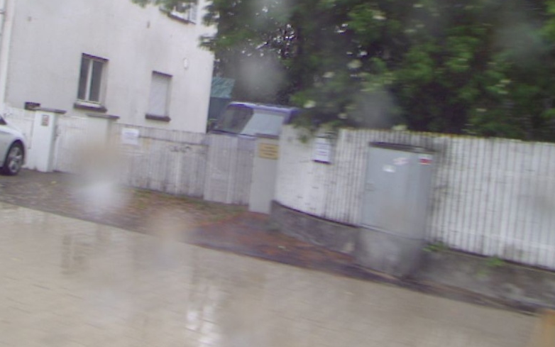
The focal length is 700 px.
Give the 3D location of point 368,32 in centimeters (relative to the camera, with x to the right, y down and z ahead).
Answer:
(112, -169, 884)

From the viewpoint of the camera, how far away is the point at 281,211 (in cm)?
1057

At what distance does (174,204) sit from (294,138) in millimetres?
2886

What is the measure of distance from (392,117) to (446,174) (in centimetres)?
125

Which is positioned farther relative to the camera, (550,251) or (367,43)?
(367,43)

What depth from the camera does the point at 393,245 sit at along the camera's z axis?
808cm

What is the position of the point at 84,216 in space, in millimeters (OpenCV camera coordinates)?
(-2735, 584, 9681)

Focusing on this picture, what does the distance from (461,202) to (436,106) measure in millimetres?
1961

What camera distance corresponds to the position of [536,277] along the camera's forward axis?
24.0ft

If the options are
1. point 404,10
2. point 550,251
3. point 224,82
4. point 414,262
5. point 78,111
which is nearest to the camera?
point 550,251

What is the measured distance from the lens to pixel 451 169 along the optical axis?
315 inches

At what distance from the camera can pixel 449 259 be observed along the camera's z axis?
7878 mm

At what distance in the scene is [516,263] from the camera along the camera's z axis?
755 cm

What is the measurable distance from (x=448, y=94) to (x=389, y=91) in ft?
2.55

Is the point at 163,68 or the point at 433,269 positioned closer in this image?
the point at 433,269

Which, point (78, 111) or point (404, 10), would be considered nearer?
point (404, 10)

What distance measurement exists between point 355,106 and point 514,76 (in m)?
1.97

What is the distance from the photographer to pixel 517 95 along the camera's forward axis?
8.37 metres

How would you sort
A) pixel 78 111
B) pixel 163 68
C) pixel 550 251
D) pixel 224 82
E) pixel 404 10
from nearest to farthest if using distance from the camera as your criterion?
pixel 550 251 < pixel 404 10 < pixel 78 111 < pixel 163 68 < pixel 224 82

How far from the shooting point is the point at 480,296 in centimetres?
762

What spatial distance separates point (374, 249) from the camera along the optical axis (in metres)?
8.28

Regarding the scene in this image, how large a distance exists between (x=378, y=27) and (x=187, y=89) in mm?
14381

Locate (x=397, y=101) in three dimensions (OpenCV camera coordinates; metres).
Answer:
(1.50, -0.88, 9.09)
